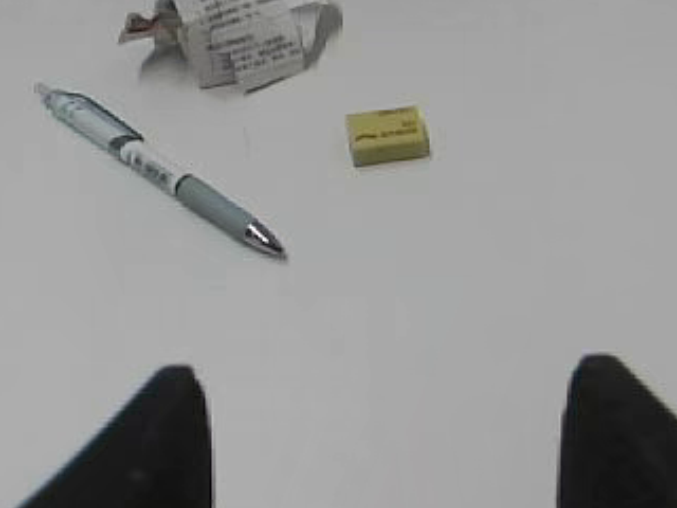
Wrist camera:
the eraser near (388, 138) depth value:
436 mm
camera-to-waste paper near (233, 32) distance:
456 mm
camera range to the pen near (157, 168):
437 mm
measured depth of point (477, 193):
428 mm
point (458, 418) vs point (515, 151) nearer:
Point (458, 418)
